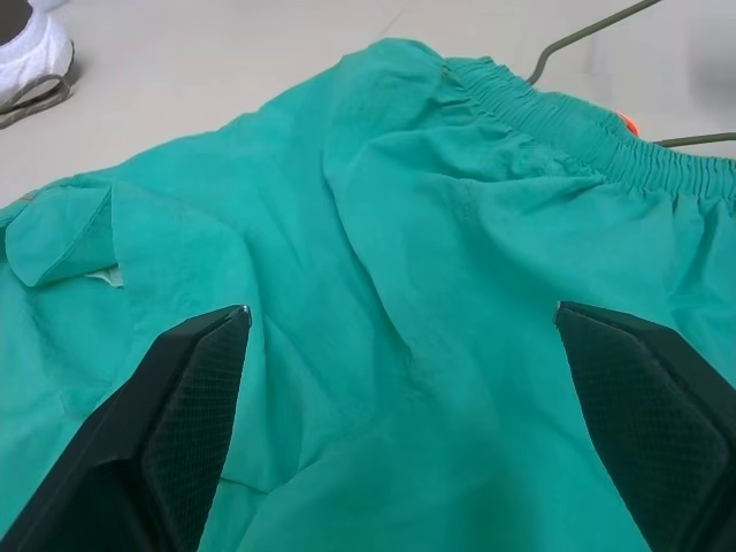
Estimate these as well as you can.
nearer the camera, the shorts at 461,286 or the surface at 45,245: the shorts at 461,286
